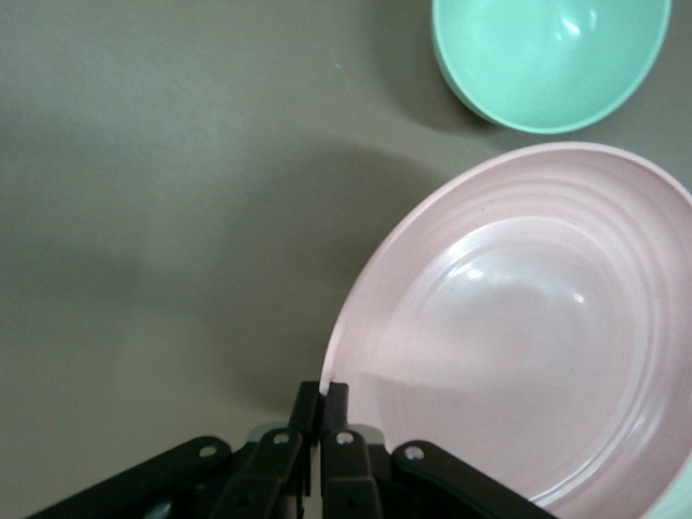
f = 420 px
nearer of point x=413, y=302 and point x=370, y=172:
Point x=413, y=302
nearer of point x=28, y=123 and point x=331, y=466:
Point x=331, y=466
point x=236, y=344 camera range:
30.6 centimetres
